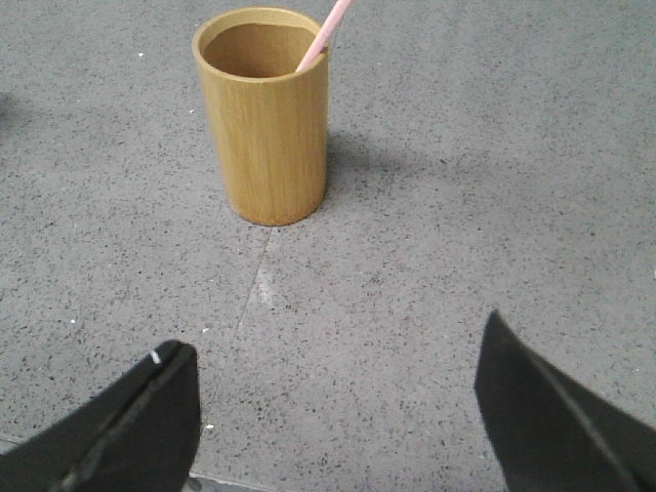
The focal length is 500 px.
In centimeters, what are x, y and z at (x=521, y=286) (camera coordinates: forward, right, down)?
(35.0, 13.6, 3.6)

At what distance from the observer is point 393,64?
1.681 feet

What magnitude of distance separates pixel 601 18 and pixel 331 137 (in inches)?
13.95

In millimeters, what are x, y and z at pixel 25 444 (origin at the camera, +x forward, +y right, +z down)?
(75, -44, 31)

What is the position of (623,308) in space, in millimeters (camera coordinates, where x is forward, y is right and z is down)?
(340, 199, 49)

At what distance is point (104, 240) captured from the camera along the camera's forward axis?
37.7cm

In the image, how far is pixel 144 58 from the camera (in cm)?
52.0

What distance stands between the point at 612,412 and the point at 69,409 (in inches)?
12.04

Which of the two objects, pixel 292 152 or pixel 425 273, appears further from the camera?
pixel 425 273

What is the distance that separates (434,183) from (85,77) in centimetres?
35.5

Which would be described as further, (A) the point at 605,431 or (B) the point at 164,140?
(B) the point at 164,140

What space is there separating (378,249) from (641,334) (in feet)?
0.582

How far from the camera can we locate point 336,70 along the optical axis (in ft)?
1.663

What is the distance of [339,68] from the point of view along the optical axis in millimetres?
509

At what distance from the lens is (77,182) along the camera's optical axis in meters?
0.413

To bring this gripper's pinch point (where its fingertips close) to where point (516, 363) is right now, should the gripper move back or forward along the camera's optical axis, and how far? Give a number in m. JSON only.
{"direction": "back", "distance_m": 0.021}

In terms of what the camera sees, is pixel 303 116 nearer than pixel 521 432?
No

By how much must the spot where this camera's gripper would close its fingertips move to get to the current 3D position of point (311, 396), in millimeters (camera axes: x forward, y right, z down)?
(188, -11, 66)

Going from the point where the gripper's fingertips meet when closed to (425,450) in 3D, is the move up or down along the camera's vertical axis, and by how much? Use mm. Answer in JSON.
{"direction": "down", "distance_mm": 89}

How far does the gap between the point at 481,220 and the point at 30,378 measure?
0.325m

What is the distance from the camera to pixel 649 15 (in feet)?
1.853

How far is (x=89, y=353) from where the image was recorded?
0.323 m

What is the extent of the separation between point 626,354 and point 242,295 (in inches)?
9.84

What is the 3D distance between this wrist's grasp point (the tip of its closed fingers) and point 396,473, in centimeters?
19.3

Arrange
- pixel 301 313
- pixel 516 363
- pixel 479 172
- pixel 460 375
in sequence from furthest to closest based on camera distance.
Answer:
pixel 479 172 → pixel 301 313 → pixel 460 375 → pixel 516 363

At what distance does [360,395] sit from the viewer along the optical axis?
0.304 meters

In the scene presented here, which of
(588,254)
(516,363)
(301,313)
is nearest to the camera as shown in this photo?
(516,363)
